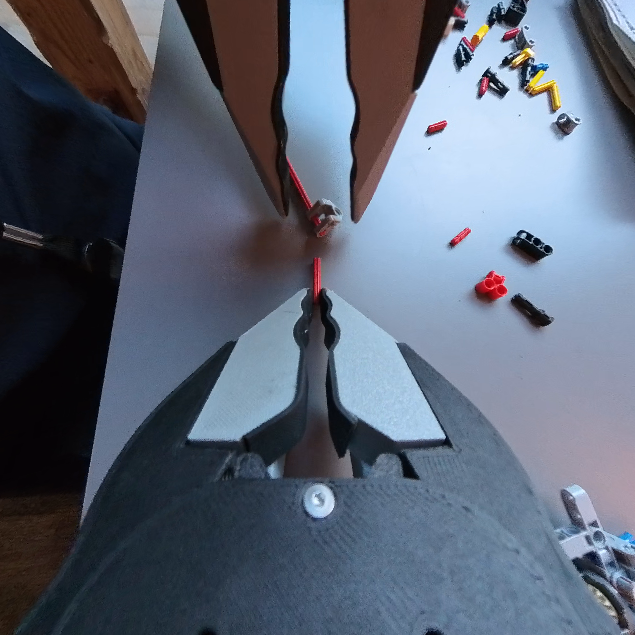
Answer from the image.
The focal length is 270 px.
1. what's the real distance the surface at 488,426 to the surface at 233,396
They're about 6.8 centimeters apart.
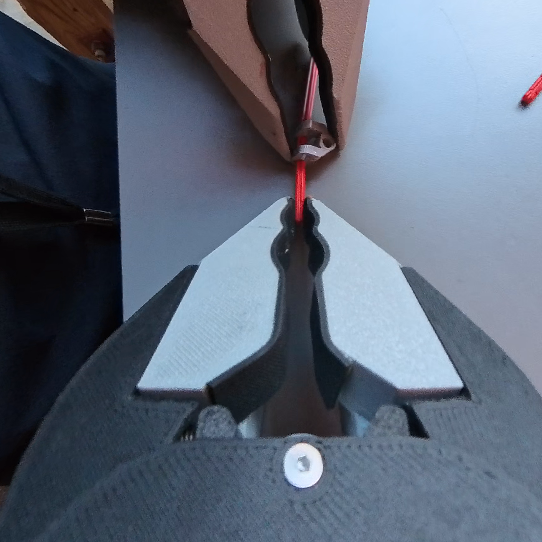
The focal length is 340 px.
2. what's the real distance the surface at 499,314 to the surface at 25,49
They're about 28.2 centimeters apart.
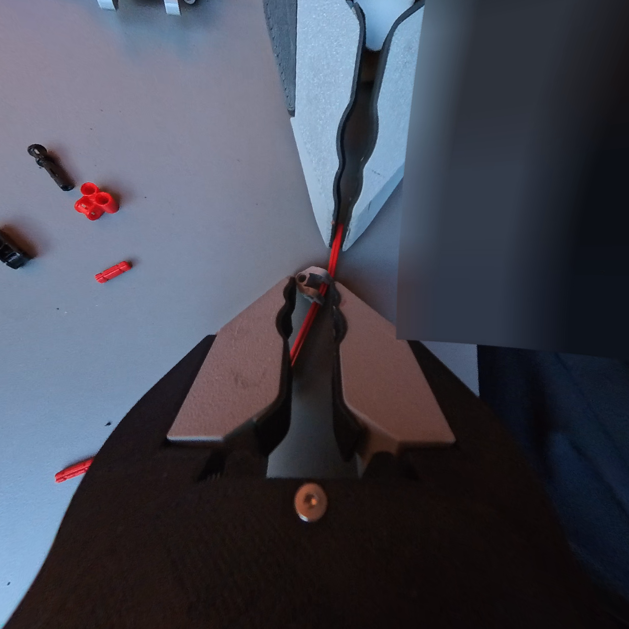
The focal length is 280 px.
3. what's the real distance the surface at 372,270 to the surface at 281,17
They're about 11.7 centimeters apart.
